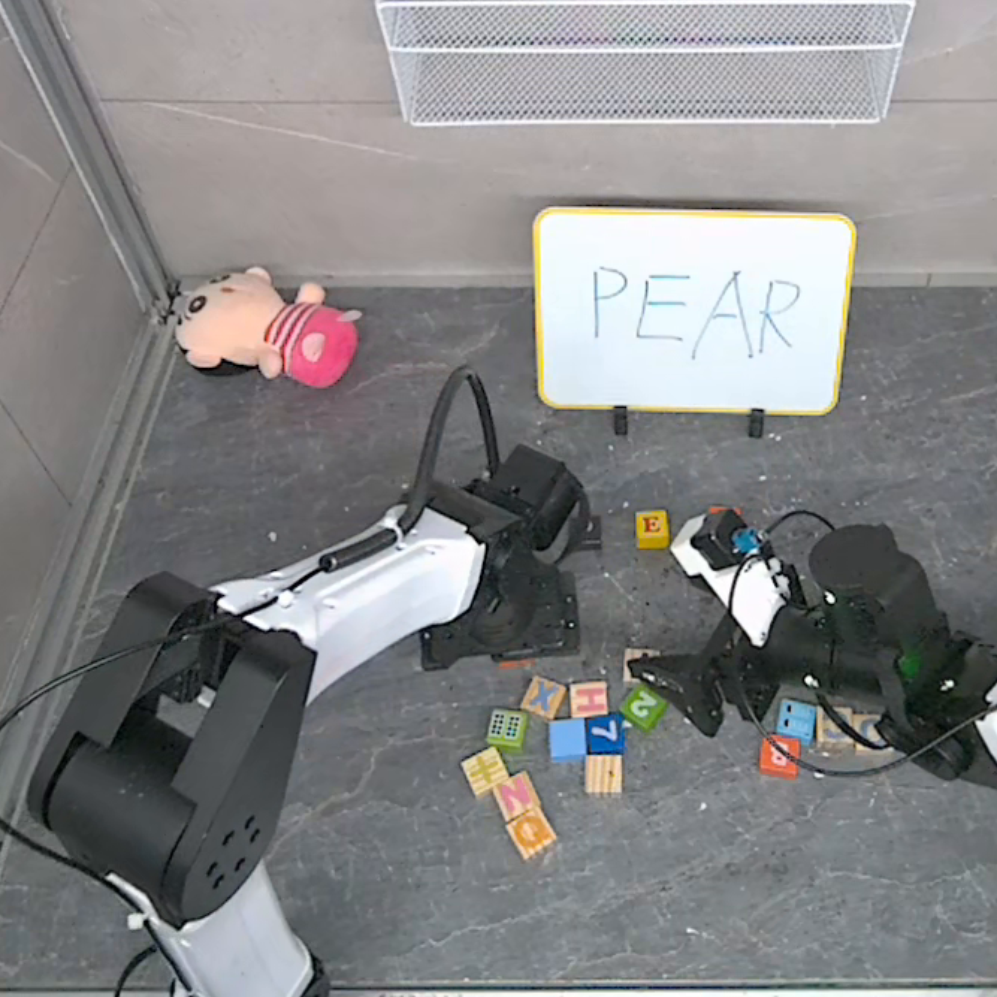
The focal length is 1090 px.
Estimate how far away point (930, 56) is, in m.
1.049
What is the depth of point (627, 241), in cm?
101.7
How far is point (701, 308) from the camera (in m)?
1.050
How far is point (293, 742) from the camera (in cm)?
49.4
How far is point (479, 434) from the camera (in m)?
0.862
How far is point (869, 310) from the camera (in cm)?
122.2
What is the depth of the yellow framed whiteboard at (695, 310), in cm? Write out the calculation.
Edges: (695, 207), (695, 413)
True span ≈ 20.4 cm
Span in pixels = 413 - 207 = 206 px
Distance from the camera = focal length · true span / span in pixels = 1090 · 20.4 / 206 = 107.9 cm
